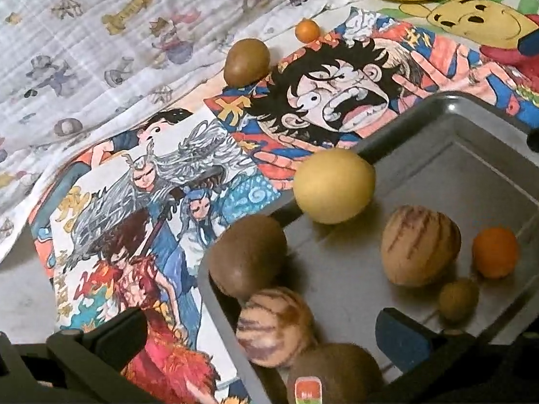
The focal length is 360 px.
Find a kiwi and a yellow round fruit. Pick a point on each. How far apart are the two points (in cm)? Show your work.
Kiwi: pixel (246, 61), depth ≈ 40.9 cm
Yellow round fruit: pixel (334, 186), depth ≈ 24.9 cm
Difference in the image plane ≈ 18.6 cm
Depth difference = 40.9 - 24.9 = 16.0 cm
Total distance = √(difference in the image plane² + depth difference²) = √(18.6² + 16.0²) = 24.5 cm
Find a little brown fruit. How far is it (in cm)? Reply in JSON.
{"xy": [458, 298], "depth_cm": 18.9}
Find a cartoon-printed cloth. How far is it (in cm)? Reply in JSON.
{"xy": [322, 96], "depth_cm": 37.6}
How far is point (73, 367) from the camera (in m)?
0.075
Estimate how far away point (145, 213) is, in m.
0.368
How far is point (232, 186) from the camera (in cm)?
34.9
